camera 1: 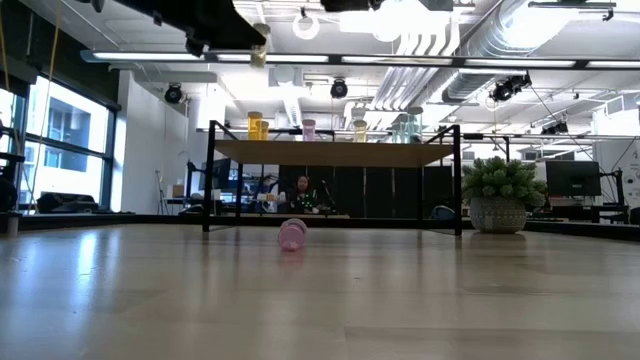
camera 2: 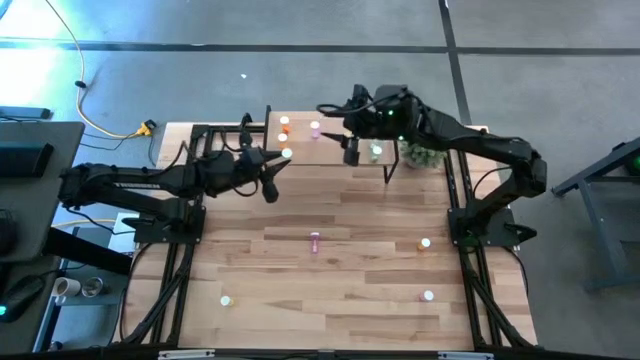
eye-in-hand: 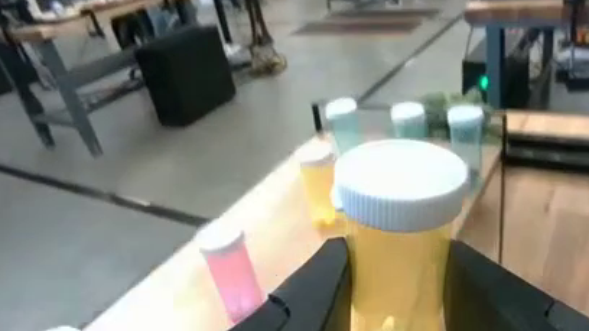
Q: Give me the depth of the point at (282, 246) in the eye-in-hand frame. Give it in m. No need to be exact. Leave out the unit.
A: 0.3
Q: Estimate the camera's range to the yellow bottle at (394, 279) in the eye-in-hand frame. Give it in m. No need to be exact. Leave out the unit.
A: 0.1
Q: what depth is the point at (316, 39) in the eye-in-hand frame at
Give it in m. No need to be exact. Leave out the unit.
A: 4.9
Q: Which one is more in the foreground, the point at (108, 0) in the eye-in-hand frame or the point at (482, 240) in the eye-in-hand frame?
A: point at (482, 240) in the eye-in-hand frame
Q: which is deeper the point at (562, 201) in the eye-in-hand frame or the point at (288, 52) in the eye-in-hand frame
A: point at (288, 52) in the eye-in-hand frame
